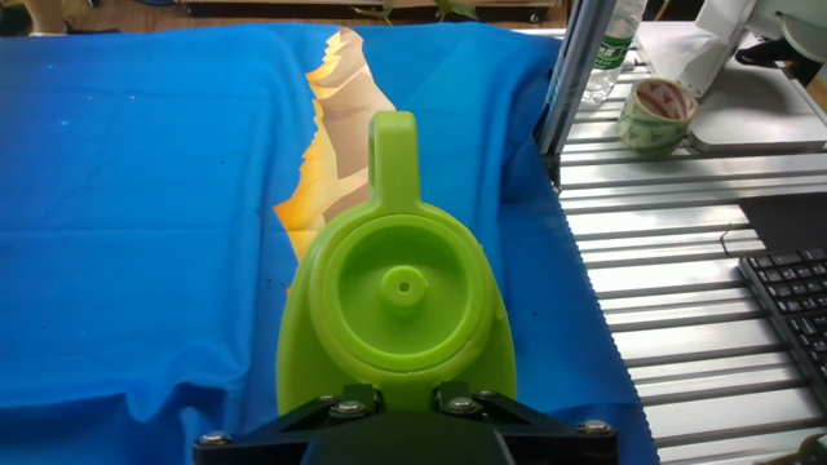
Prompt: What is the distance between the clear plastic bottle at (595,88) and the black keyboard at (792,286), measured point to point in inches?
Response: Estimated: 13.9 inches.

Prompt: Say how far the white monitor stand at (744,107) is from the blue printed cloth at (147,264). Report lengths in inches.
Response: It's about 32.0 inches.

